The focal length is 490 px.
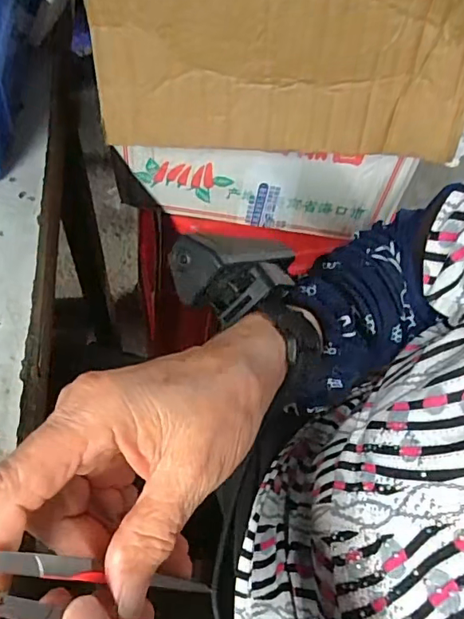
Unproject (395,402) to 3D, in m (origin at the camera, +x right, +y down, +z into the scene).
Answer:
(0.079, 0.048, 0.248)

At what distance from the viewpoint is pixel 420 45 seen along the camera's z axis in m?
0.38

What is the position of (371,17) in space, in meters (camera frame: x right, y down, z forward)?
(0.089, -0.187, 0.370)

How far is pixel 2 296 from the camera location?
0.31 meters

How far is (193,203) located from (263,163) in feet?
0.30

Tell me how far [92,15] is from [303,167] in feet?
0.71

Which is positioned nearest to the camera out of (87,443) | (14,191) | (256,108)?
(87,443)

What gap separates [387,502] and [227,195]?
0.38 m

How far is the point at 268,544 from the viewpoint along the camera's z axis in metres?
0.30

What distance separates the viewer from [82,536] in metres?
0.17

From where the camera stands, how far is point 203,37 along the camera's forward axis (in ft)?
1.27

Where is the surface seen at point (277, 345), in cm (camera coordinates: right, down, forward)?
(1.9, 1.8, 22.6)

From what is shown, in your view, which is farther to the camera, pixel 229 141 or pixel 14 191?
pixel 229 141

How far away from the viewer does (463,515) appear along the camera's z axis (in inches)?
7.68

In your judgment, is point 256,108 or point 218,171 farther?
point 218,171

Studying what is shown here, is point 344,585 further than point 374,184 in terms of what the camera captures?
No

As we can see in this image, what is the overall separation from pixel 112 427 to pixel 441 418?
14.5 cm

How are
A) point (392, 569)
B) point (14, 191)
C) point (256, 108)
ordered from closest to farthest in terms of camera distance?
1. point (392, 569)
2. point (14, 191)
3. point (256, 108)

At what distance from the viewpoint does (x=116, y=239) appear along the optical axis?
1.27 metres

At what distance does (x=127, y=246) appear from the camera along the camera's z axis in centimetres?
126.0

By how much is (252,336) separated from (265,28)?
0.25 meters

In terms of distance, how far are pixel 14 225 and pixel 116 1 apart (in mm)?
171

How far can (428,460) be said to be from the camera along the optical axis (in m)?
0.21
